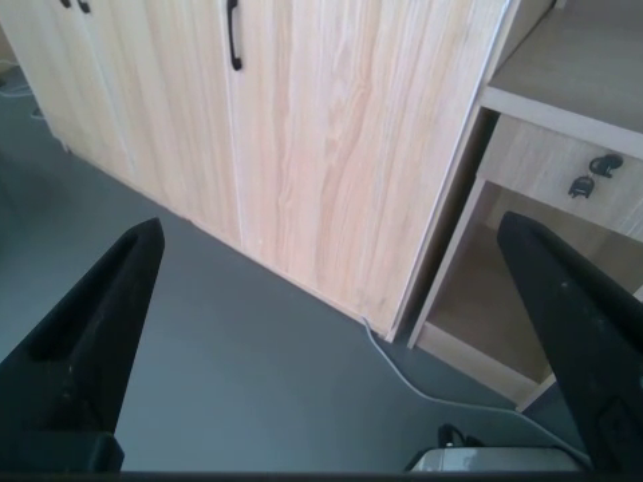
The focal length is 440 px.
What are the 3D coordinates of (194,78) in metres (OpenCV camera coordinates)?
(-0.235, -0.301, 0.799)

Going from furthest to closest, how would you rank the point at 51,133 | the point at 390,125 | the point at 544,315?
1. the point at 51,133
2. the point at 390,125
3. the point at 544,315

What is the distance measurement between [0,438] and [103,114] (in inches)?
44.71

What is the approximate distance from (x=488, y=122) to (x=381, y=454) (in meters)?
0.652

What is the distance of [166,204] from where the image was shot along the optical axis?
3.756 feet

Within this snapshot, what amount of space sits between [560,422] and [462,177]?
2.024ft

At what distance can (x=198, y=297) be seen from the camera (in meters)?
1.056

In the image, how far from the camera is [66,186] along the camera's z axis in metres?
1.209

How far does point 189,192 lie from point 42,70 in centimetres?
49.1

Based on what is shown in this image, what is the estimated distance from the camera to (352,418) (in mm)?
918

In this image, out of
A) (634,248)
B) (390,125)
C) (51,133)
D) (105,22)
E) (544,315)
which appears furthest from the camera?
(51,133)

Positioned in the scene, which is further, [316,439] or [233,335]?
[233,335]

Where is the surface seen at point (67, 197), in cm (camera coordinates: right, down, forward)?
(-71.8, -12.3, 118.6)

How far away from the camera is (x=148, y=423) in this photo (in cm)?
86.6

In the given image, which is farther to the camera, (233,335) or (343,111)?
(233,335)

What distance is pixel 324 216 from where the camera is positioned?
0.851 metres

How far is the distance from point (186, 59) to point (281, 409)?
2.339ft

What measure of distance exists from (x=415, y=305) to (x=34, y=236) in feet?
3.220

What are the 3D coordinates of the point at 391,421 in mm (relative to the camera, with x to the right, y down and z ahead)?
(145, 378, 925)

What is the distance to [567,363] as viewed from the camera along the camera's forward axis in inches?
4.09

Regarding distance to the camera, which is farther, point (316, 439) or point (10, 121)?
point (10, 121)

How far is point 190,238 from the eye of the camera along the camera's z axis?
3.821ft

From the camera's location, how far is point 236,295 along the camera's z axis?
107.2cm
